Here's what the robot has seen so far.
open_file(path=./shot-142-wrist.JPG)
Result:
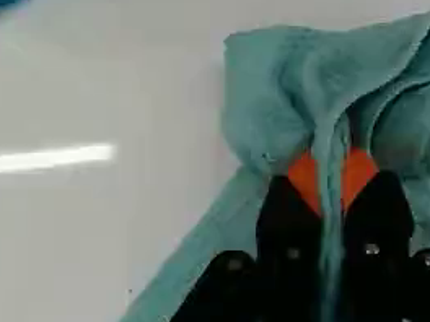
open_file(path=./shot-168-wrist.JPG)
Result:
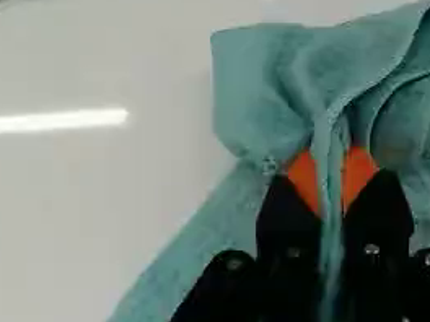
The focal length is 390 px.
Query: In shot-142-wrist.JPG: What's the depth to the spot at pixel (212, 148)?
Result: about 23.7 cm
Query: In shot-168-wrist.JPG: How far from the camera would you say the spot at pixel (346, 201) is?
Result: about 13.3 cm
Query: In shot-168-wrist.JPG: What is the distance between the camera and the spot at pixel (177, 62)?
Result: about 25.7 cm
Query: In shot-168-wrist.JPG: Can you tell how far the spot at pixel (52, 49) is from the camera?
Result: about 28.3 cm
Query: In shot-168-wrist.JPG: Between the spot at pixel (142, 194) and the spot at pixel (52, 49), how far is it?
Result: about 12.2 cm
